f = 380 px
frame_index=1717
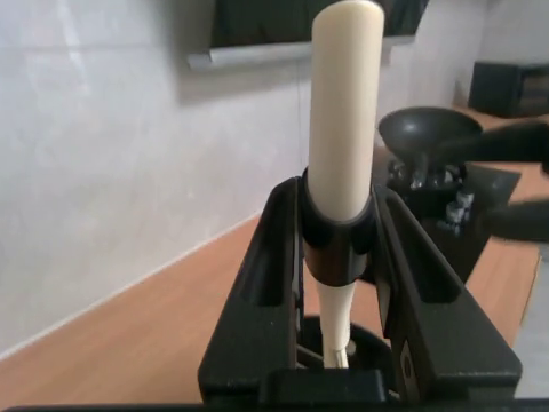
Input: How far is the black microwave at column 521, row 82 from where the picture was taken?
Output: 59.6 in
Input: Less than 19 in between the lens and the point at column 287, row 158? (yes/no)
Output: no
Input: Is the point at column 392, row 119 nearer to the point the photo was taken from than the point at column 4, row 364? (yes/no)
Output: no
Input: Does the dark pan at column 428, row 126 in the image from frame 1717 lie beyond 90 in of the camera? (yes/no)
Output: no
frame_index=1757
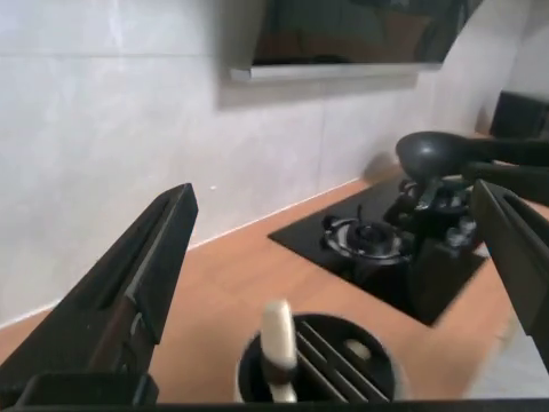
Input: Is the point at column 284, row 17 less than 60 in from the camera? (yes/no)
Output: yes
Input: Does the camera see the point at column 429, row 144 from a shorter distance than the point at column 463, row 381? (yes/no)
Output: no
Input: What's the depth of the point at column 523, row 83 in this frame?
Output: 75.2 in
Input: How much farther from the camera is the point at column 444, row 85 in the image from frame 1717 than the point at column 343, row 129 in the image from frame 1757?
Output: 20.7 in
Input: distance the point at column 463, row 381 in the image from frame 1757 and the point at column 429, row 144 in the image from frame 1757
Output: 31.8 in
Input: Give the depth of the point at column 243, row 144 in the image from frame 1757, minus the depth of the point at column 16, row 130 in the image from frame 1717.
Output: 14.4 in
